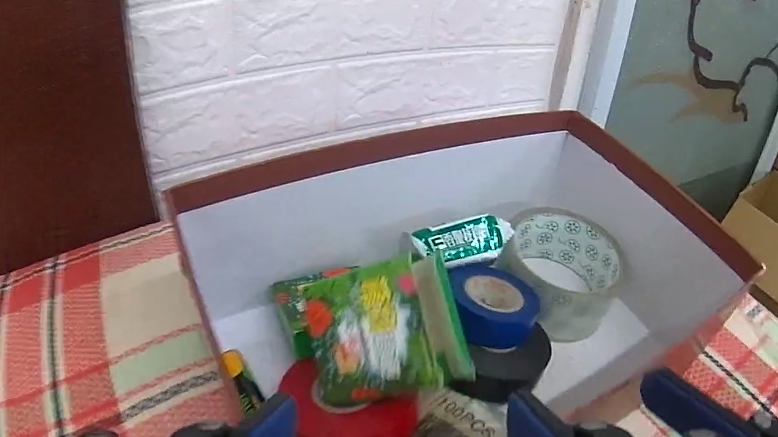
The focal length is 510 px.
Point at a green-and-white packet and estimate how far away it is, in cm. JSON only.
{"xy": [467, 236], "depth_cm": 30.0}
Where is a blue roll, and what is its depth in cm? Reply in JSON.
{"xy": [496, 304], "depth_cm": 28.2}
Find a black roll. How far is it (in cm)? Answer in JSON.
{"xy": [514, 368], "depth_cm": 26.2}
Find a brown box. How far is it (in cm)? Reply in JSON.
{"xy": [670, 189], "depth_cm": 28.6}
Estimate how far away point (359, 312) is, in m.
0.238
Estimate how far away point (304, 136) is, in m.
0.456
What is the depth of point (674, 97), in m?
0.710
